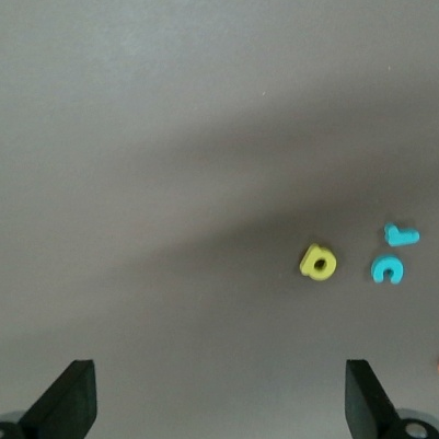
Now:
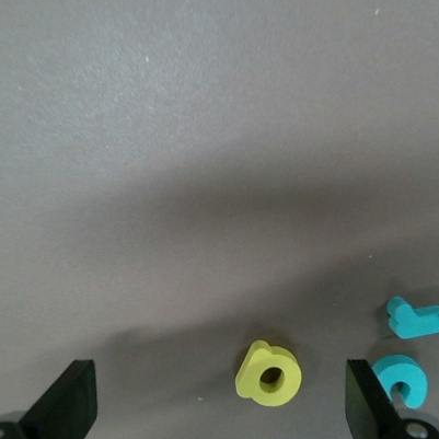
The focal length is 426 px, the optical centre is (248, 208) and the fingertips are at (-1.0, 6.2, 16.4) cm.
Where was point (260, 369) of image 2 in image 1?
[313, 259]
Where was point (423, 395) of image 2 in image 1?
[400, 275]
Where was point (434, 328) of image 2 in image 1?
[409, 240]
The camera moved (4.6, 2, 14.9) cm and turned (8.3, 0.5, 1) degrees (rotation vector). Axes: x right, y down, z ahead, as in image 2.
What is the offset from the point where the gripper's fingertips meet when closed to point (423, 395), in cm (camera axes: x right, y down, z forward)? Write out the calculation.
Match in image 1: (400, 275)
Lens distortion: small
Corrected for the turn = (400, 275) rotated by (-8.3, -0.5, -1) degrees = (403, 337)
Parallax in y = 337 - 395 = -58 px
Pixels from centre = 337 - 208 = 129 px
Depth = (focal length · move down - pixels from centre · move ahead) / parallax = (426 · 2 - 129 · 14.9) / (-58) = (852 - 1922.1) / (-58) = -1070.1 / (-58) = 18.4 cm
Right of the camera = (x - centre x) · depth / focal length = (423 - 248) · 18.4 / 426 = 7.6 cm
Down from the camera = (y - centre y) · depth / focal length = (395 - 208) · 18.4 / 426 = 8.1 cm
From the fingertips = (right, down, depth) - fingertips = (7.6, 8.1, 18.4) - (-1.0, 6.2, 16.4) = (8.6, 1.9, 2.0) cm
Between the fingers? no
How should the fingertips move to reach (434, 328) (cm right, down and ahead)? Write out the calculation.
Match in image 1: (409, 240)
Lens distortion: small
Corrected for the turn = (409, 240) rotated by (-8.3, -0.5, -1) degrees = (409, 300)
Parallax in y = 300 - 328 = -28 px
Pixels from centre = 300 - 208 = 92 px
Depth = (focal length · move down - pixels from centre · move ahead) / parallax = (426 · 2 - 92 · 14.9) / (-28) = (852 - 1370.8) / (-28) = -518.8 / (-28) = 18.5 cm
Right of the camera = (x - centre x) · depth / focal length = (434 - 248) · 18.5 / 426 = 8.1 cm
Down from the camera = (y - centre y) · depth / focal length = (328 - 208) · 18.5 / 426 = 5.2 cm
From the fingertips = (right, down, depth) - fingertips = (8.1, 5.2, 18.5) - (-1.0, 6.2, 16.4) = (9.1, -1.0, 2.1) cm
Between the fingers? no
